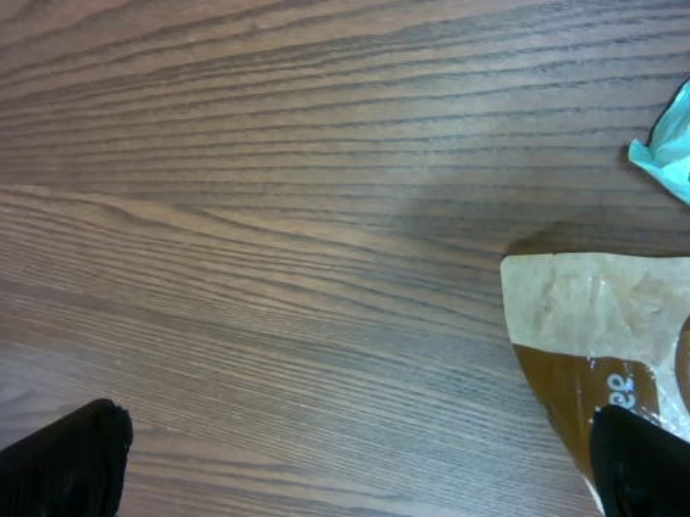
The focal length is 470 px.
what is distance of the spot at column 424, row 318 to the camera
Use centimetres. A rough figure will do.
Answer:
~25 cm.
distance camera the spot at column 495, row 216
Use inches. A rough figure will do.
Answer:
~9 in.
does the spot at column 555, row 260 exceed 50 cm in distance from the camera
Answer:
No.
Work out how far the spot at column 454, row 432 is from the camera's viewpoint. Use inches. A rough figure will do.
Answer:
~10 in.
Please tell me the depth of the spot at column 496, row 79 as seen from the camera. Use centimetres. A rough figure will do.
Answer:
~21 cm.
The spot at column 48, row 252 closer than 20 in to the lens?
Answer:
Yes.
